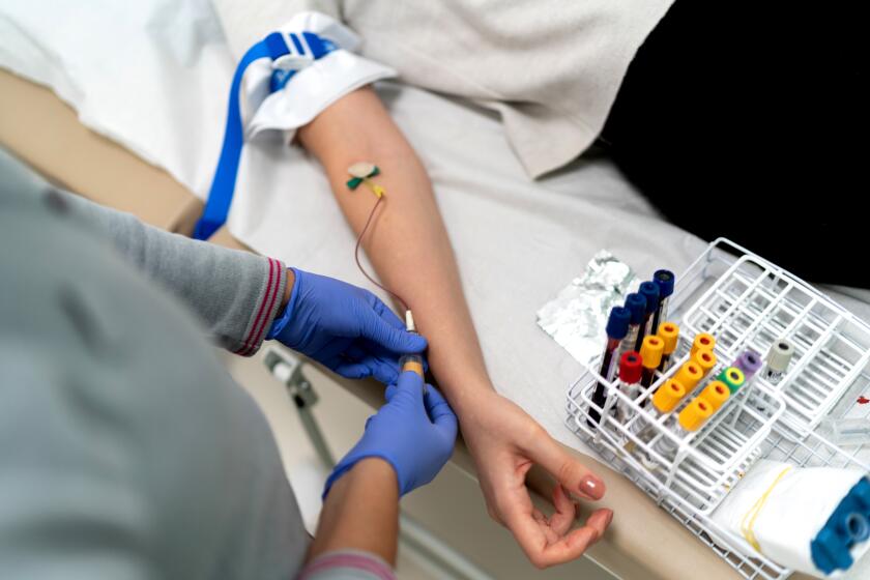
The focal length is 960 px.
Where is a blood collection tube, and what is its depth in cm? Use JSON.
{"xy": [609, 357], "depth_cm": 74.0}
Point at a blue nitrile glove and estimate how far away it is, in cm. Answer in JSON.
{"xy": [345, 328], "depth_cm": 83.1}
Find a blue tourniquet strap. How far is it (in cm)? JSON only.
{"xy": [235, 125], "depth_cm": 98.9}
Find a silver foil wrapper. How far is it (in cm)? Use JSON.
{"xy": [587, 306], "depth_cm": 86.0}
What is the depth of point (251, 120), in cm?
98.9
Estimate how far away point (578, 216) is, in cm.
91.8
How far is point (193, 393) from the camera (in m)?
0.533
